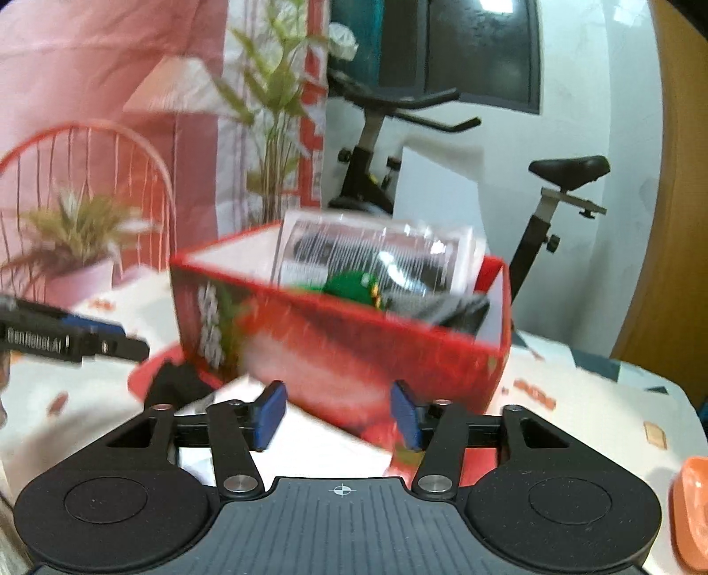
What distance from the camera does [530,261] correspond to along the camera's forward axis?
943mm

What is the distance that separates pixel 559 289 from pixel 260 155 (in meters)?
1.238

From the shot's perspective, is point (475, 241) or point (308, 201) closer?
point (475, 241)

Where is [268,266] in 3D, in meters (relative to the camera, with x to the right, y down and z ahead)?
(-0.107, -0.064, 0.493)

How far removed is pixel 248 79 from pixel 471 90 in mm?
1109

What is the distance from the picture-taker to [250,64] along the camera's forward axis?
2.156 ft

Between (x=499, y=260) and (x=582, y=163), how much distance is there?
0.675 metres

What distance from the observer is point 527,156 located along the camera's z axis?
107.0 cm

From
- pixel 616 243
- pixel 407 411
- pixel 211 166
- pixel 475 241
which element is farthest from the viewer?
pixel 616 243

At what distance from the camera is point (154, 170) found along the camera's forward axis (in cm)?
56.9

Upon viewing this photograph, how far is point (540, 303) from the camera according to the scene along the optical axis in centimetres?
123.0

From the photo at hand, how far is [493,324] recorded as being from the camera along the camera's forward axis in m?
0.285

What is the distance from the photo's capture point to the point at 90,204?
465mm

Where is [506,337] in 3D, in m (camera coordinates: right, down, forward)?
(0.124, 0.022, 0.223)

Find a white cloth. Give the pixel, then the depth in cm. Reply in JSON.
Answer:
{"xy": [318, 442], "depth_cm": 26.2}

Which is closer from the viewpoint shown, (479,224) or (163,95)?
(163,95)

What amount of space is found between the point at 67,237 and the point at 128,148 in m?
0.208

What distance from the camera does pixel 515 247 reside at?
1218 millimetres

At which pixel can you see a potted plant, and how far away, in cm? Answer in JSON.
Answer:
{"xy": [83, 274], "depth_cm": 49.6}
